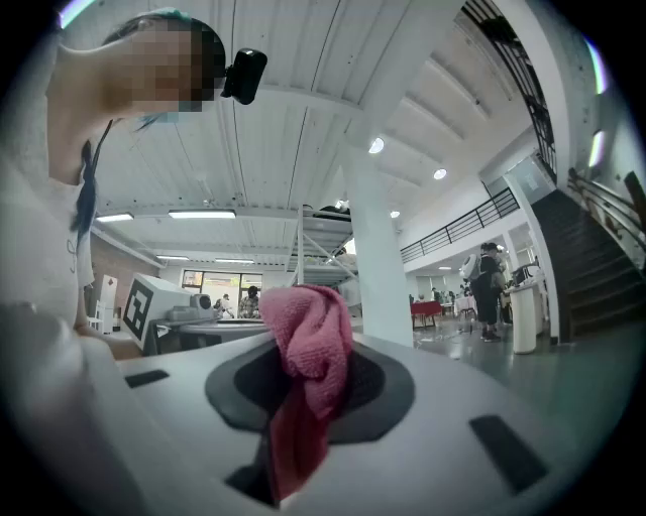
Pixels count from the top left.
Q1. Find which of the point at column 208, row 246 and the point at column 263, row 183 lies farther from the camera.
A1. the point at column 208, row 246

Q2. How far away from the viewer does the point at column 347, row 147 sit?
A2. ~1.34 meters

Q3. Depth check: is the point at column 444, row 233 in front of the point at column 290, row 186 from the camera's point of view? (yes/no)
A3. no

